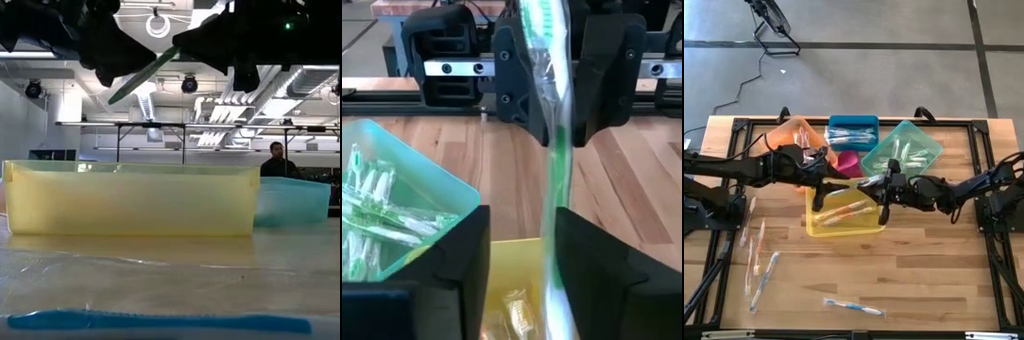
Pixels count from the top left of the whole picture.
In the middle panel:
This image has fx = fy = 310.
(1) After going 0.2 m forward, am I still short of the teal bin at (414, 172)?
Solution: Yes.
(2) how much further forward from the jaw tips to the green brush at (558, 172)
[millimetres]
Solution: 10
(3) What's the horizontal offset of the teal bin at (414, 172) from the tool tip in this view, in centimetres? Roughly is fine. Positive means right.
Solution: -12
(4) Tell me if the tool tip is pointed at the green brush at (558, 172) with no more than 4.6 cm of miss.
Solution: Yes.
